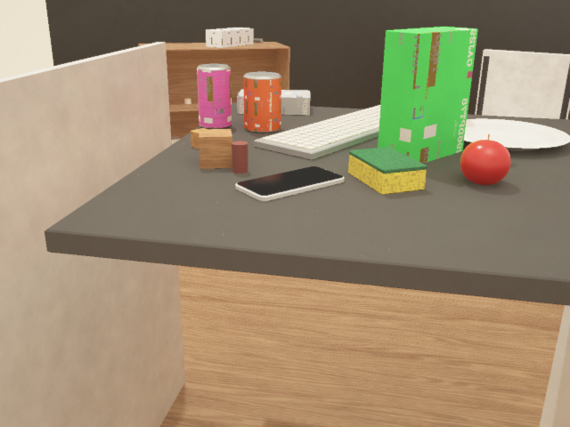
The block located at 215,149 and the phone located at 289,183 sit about 15.2 cm from each other.
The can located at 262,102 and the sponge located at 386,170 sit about 39.5 cm from each other.
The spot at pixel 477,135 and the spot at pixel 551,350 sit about 116.0 cm from each other.
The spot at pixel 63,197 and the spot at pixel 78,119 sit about 14.6 cm from each other.
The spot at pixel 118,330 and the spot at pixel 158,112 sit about 52.3 cm from each other.
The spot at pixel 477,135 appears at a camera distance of 115.6 cm.
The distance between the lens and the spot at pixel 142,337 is 146.1 cm.
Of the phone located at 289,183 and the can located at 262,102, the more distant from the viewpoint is the can.
